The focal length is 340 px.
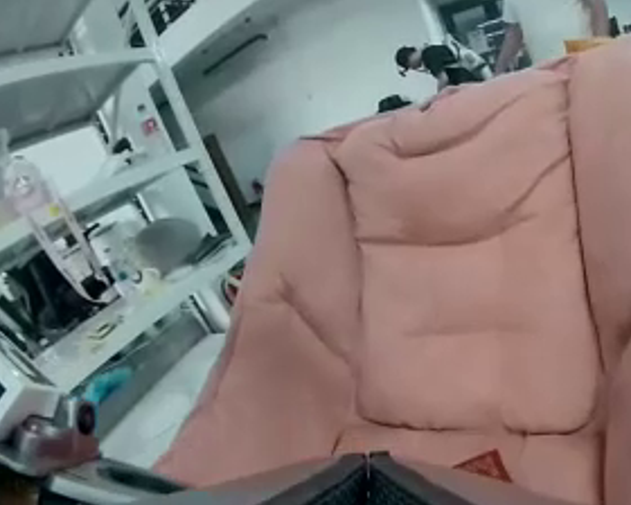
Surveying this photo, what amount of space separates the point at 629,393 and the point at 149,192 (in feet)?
5.978

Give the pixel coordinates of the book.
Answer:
(492, 465)

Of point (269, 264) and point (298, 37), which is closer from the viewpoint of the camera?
point (269, 264)

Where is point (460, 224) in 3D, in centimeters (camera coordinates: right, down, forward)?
(20.4, -4.2, 45.3)

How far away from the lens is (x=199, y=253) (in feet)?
4.489

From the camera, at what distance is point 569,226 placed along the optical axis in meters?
0.361

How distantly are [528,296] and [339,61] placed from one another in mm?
4892

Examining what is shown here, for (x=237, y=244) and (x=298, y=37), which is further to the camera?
(x=298, y=37)

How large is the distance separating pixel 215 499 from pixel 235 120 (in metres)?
5.941

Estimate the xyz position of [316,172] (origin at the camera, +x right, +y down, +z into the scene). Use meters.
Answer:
(0.000, -0.138, 0.585)

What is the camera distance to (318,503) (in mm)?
81

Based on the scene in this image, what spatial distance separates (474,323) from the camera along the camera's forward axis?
1.421 ft

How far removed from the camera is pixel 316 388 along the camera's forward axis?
0.466m

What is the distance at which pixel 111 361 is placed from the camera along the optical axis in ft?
5.405

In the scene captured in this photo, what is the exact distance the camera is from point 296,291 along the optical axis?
52.1 cm

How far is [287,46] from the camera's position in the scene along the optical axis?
4.613 meters

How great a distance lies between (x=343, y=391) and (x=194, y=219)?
143.1 cm

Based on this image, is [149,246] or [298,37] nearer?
[149,246]
